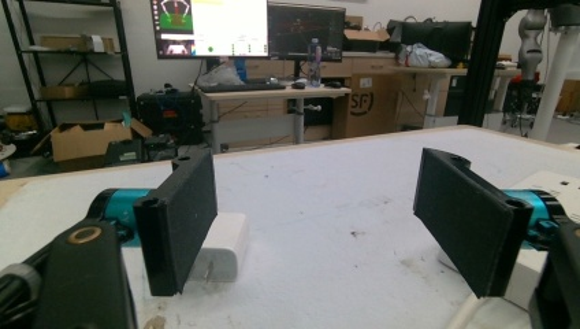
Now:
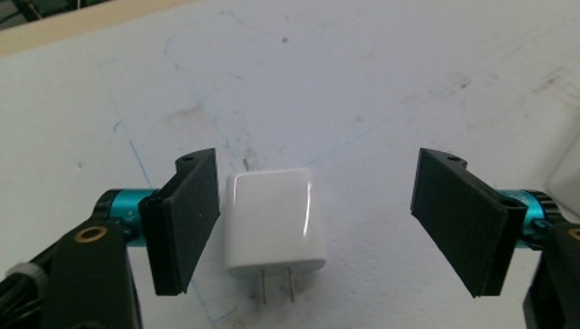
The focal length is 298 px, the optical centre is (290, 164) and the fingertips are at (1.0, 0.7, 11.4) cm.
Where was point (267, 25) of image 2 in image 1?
[258, 169]
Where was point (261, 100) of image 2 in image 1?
[238, 200]
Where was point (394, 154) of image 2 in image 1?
[320, 231]
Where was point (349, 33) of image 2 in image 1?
[311, 175]
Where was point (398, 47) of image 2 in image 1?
[344, 182]
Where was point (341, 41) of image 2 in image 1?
[304, 178]
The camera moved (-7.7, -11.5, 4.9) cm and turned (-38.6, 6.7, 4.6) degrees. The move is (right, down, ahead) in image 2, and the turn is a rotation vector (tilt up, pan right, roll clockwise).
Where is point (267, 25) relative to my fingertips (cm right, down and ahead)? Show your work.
Match in image 1: (258, 169)
Lens distortion: small
With the camera's turn undone = (258, 169) rotated by (38.6, -6.7, -4.6) degrees = (198, -63)
Shift in y = -63 − 25 = -88 px
Pixels from centre = -63 − 164 = -227 px
Depth = (focal length × move down − pixels from centre × move ahead) / shift = (298 × (-11.5) − (-227) × 4.9) / (-88) = (-3427 − (-1112.3)) / (-88) = -2314.7 / (-88) = 26.3 cm
Right of the camera = (x − centre x) × depth / focal length = (267 − 290) × 26.3 / 298 = -2.0 cm
Down from the camera = (y − centre y) × depth / focal length = (25 − 164) × 26.3 / 298 = -12.3 cm
Offset = (right, down, depth) − fingertips = (-2.0, -12.3, 26.3) − (1.0, 0.7, 11.4) = (-3.0, -13.0, 14.9) cm
Between the fingers? no
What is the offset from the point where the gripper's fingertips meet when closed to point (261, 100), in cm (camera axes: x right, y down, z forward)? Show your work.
Match in image 1: (238, 200)
Lens distortion: small
With the camera's turn undone = (238, 200) rotated by (38.6, -6.7, -4.6) degrees = (182, -15)
Shift in y = -15 − 100 = -115 px
Pixels from centre = -15 − 164 = -179 px
Depth = (focal length × move down − pixels from centre × move ahead) / shift = (298 × (-11.5) − (-179) × 4.9) / (-115) = (-3427 − (-877.1)) / (-115) = -2549.9 / (-115) = 22.2 cm
Right of the camera = (x − centre x) × depth / focal length = (261 − 290) × 22.2 / 298 = -2.2 cm
Down from the camera = (y − centre y) × depth / focal length = (100 − 164) × 22.2 / 298 = -4.8 cm
Offset = (right, down, depth) − fingertips = (-2.2, -4.8, 22.2) − (1.0, 0.7, 11.4) = (-3.2, -5.5, 10.8) cm
Between the fingers? no
